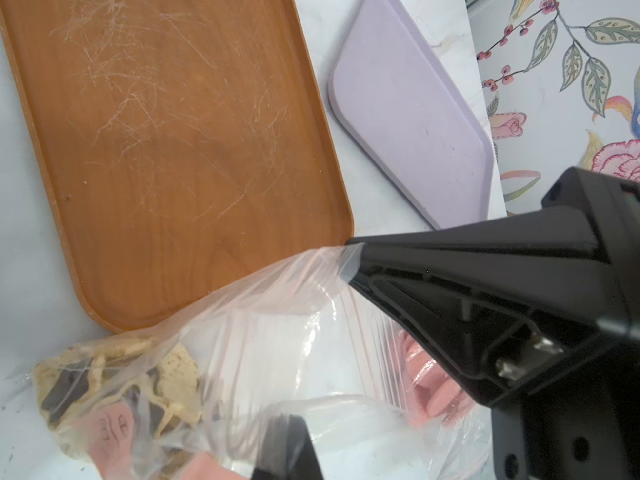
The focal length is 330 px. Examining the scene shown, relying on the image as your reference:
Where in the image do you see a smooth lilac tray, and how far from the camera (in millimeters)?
(407, 118), 419 millimeters

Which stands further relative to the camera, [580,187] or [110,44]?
[110,44]

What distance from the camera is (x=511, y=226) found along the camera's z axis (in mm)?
116

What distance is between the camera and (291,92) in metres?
0.29

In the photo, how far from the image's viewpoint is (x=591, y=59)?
0.58 meters

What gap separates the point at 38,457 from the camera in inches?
5.67

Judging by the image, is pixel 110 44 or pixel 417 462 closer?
pixel 110 44

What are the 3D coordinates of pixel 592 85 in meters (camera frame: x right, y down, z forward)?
(0.431, -0.229, 0.577)

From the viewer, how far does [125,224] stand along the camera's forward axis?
0.19m

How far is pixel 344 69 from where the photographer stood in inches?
13.86

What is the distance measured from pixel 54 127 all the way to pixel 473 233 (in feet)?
0.69

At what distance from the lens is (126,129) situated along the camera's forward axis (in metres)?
0.20

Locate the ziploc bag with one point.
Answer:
(271,331)

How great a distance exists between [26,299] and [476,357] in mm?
208

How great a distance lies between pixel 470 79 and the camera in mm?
583

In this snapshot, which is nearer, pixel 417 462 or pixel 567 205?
pixel 567 205

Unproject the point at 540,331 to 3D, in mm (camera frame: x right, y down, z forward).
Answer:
(64, 26, 103)

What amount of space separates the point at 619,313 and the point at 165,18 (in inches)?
10.97

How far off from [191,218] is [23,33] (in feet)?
0.42
